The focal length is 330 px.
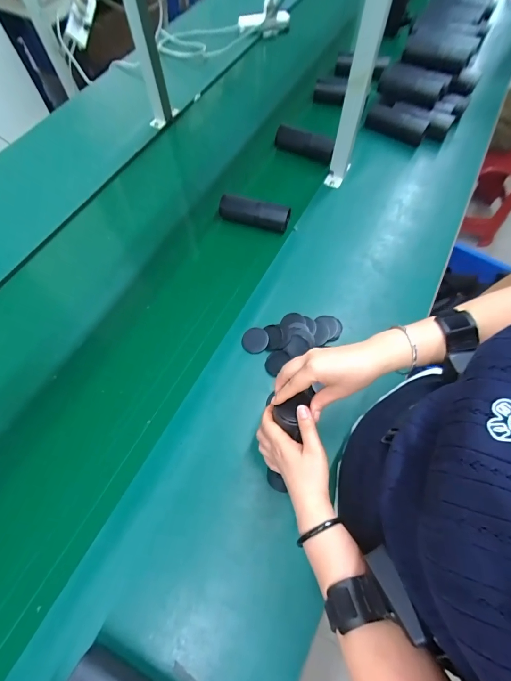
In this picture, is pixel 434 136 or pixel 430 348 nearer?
pixel 430 348

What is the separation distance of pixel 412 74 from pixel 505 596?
1.205 metres

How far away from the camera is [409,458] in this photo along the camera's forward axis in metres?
0.293

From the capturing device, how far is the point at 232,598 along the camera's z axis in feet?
1.555

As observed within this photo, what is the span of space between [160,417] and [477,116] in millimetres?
1204

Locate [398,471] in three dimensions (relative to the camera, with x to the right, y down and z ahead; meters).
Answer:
(0.132, 0.121, 0.303)

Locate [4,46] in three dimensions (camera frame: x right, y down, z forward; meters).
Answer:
(-1.092, -1.279, 1.425)

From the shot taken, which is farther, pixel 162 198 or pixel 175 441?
pixel 162 198

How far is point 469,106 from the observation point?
0.940 metres

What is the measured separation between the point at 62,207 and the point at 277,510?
4.031ft

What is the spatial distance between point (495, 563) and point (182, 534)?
46.8cm

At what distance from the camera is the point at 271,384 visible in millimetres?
599

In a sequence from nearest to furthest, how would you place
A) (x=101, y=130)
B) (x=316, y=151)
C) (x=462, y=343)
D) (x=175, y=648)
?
1. (x=462, y=343)
2. (x=175, y=648)
3. (x=316, y=151)
4. (x=101, y=130)

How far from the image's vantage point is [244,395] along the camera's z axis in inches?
23.81

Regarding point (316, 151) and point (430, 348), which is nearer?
point (430, 348)

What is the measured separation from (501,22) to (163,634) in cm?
211.2

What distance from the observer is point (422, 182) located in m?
0.884

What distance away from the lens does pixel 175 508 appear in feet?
1.743

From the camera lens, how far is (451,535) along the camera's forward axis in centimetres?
18.5

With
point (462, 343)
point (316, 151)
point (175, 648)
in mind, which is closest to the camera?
point (462, 343)

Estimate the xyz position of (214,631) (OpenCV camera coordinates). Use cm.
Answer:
(-5.7, 40.8, 45.8)

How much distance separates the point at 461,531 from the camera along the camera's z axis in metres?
0.181

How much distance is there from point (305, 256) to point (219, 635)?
2.275ft
